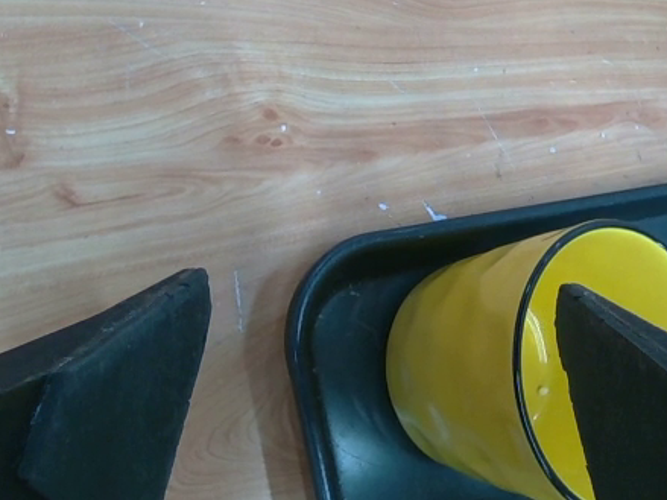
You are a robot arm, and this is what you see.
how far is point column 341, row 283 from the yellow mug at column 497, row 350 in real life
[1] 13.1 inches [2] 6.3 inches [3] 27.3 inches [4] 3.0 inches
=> [4]
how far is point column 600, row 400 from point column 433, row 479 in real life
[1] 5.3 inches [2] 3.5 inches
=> [1]
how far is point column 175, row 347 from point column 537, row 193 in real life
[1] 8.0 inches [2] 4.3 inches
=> [1]
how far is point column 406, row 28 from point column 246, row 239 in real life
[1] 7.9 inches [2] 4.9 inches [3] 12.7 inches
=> [2]
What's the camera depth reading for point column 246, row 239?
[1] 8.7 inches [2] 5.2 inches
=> [1]
